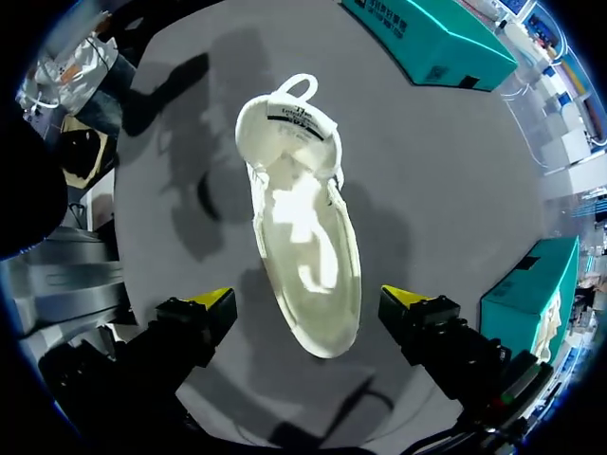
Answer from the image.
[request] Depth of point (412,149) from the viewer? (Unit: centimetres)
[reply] Roughly 25.7 cm
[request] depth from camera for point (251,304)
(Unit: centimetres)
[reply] Roughly 24.0 cm
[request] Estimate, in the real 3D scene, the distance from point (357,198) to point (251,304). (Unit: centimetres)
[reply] Roughly 19.5 cm
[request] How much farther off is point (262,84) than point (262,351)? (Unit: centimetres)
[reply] Roughly 4.0 cm
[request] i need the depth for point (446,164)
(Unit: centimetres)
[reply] Roughly 25.4 cm
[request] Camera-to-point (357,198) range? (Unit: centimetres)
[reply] Roughly 25.1 cm
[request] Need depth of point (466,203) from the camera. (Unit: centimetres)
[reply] Roughly 24.7 cm
